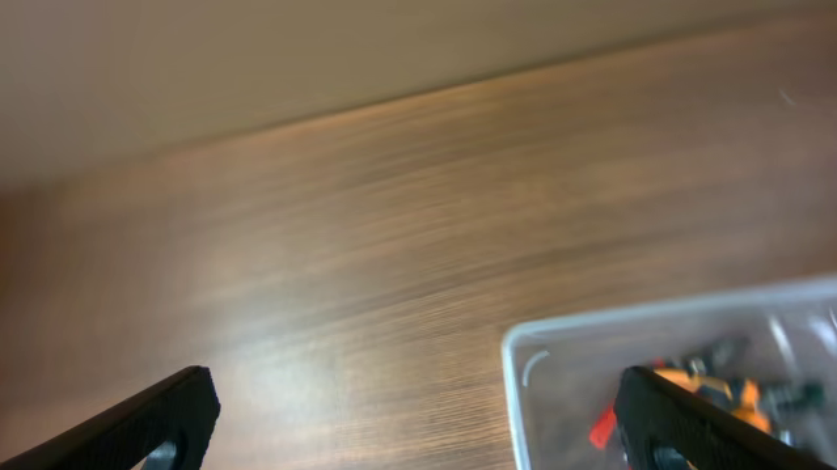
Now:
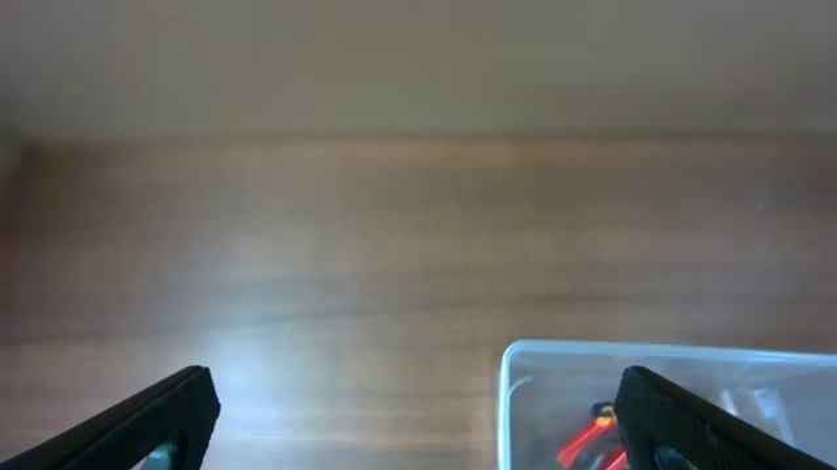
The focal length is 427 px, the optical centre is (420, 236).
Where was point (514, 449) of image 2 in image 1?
[538, 434]
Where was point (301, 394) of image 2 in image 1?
[301, 410]
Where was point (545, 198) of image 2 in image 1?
[535, 140]
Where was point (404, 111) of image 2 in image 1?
[353, 74]
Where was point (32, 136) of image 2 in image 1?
out of view
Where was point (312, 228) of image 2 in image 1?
[282, 227]
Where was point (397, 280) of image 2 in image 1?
[382, 268]
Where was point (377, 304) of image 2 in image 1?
[365, 298]
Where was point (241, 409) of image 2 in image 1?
[242, 436]
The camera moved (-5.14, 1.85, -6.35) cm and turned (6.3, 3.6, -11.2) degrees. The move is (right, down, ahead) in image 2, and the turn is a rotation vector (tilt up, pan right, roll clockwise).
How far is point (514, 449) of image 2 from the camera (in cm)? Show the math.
Match in image 1: (538, 434)
Lens distortion: small
With the camera's turn undone = (538, 434) rotated by (-6.3, -3.6, 11.2) degrees = (469, 509)
Parallax in y = 509 - 449 = 60 px
Pixels from centre = 509 - 236 = 273 px
Depth = (focal length × move down - pixels from centre × move ahead) / parallax = (427 × 1.85 - 273 × (-6.35)) / 60 = (789.95 - (-1733.55)) / 60 = 2523.5 / 60 = 42.1 cm
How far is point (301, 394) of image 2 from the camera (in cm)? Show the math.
Match in image 1: (301, 410)
Lens distortion: small
With the camera's turn undone = (301, 410) rotated by (-6.3, -3.6, 11.2) degrees = (226, 440)
Parallax in x = 226 - 301 = -75 px
Pixels from centre = 226 - 420 = -194 px
Depth = (focal length × move right - pixels from centre × move ahead) / parallax = (427 × (-5.14) - (-194) × (-6.35)) / (-75) = (-2194.78 - 1231.9) / (-75) = -3426.68 / (-75) = 45.7 cm
